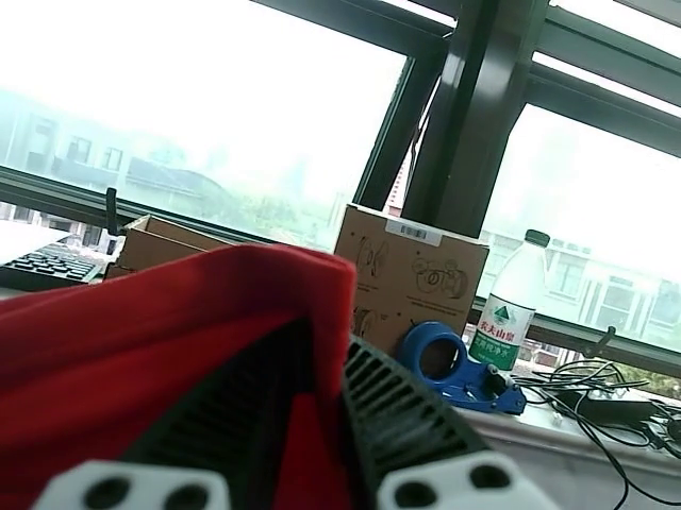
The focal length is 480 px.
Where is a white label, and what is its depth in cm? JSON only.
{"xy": [421, 234], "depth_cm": 56.1}
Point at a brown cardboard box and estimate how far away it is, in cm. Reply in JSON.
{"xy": [419, 271], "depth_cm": 56.5}
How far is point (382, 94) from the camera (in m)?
0.894
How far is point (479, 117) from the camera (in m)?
0.758
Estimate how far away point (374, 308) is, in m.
0.562
